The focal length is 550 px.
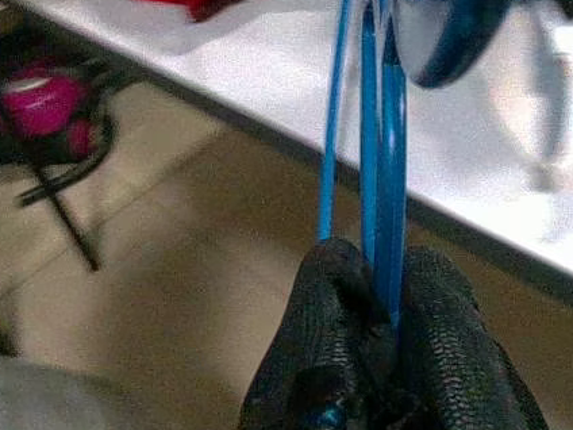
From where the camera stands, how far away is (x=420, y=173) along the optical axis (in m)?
0.193

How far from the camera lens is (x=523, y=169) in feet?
0.618

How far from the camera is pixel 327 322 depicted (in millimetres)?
67

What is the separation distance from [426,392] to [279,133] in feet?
0.562

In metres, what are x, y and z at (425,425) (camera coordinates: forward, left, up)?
(0.058, -0.015, -0.023)

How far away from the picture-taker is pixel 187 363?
91.4cm

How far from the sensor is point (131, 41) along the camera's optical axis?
11.07 inches

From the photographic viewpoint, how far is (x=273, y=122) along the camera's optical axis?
0.736ft

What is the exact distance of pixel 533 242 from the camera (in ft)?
0.555

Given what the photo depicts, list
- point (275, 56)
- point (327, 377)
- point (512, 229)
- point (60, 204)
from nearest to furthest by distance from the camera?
1. point (327, 377)
2. point (512, 229)
3. point (275, 56)
4. point (60, 204)

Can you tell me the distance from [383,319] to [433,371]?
0.013 m

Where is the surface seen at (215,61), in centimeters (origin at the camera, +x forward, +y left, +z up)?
(25.9, 3.3, 7.2)

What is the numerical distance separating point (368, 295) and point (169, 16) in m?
0.257

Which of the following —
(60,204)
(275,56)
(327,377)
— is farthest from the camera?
(60,204)

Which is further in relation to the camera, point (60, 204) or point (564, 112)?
point (60, 204)

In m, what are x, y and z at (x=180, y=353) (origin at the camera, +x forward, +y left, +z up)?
(0.927, 0.176, -0.232)

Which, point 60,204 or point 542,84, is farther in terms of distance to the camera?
point 60,204

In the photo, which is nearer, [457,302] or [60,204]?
[457,302]

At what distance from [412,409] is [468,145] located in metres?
0.156

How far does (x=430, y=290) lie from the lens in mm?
75

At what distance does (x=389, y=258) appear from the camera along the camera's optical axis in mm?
76

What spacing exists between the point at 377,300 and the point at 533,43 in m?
0.176

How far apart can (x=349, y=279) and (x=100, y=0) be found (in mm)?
293
